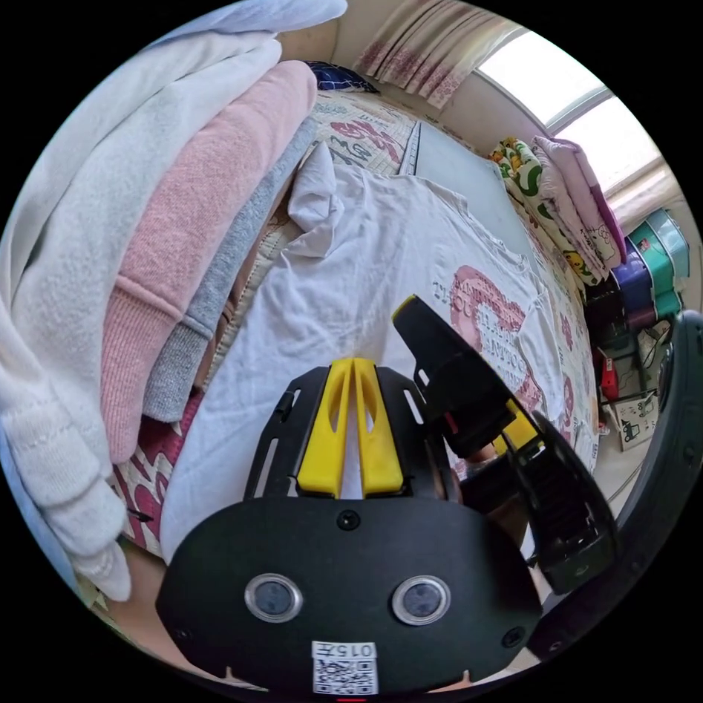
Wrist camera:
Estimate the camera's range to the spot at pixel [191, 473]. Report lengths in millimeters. about 135 mm
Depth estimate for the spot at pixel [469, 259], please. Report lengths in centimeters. about 33.2 cm
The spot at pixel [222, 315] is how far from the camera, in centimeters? about 18.4 cm
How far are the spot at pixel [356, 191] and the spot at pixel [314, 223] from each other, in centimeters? about 12.9 cm
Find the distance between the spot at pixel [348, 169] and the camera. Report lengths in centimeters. about 31.7 cm
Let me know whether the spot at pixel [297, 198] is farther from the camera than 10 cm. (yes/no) yes
